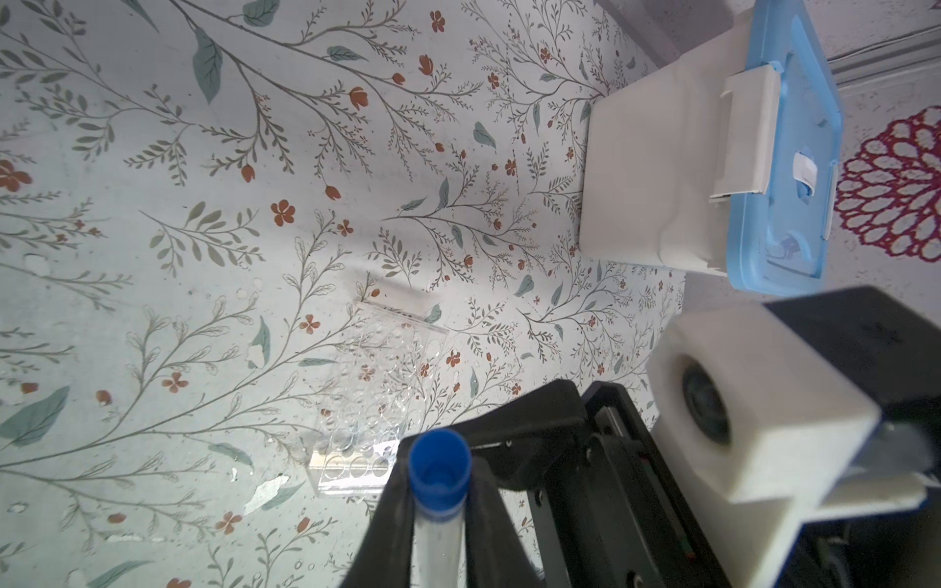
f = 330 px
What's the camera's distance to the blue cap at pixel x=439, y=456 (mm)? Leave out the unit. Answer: 85
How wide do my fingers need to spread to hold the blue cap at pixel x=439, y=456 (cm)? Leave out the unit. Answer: 1.6
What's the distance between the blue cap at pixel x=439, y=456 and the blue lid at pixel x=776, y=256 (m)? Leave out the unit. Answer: 0.408
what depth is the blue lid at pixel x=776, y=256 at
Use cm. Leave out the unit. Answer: 32.0
